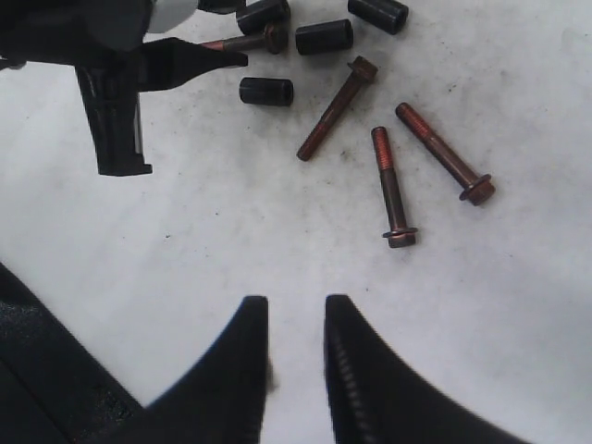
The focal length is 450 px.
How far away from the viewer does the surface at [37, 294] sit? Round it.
Its depth is about 40 cm.
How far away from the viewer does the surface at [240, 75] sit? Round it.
Its depth is about 33 cm.
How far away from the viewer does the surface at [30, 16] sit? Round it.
Its depth is about 17 cm.
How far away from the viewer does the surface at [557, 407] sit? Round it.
Its depth is about 24 cm.
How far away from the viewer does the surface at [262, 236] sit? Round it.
Its depth is about 31 cm.
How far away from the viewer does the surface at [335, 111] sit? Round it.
Its depth is about 29 cm.
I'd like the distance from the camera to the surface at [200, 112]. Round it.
About 34 cm from the camera.
